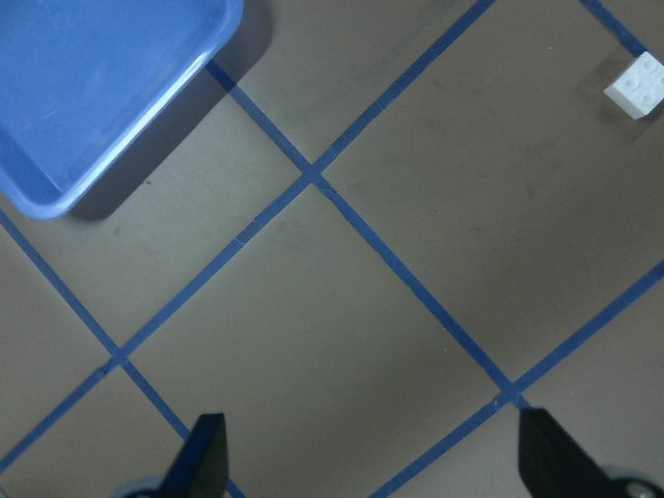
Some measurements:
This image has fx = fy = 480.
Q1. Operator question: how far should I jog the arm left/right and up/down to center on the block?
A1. Right 7.8 in, then up 5.9 in.

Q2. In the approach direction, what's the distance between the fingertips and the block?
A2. 7.7 in.

